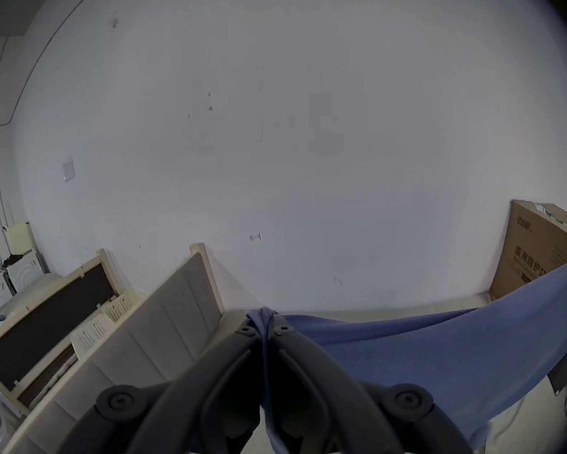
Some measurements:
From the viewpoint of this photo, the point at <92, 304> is ninety-one centimetres away.
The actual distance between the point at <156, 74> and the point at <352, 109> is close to eighty-five centimetres.
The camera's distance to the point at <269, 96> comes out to sixty-four centimetres.
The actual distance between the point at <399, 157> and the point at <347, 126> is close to twenty-two centimetres.
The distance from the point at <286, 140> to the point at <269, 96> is eighteen centimetres.
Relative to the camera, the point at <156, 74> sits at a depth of sixty-four centimetres.
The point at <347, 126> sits sixty-five centimetres from the camera.
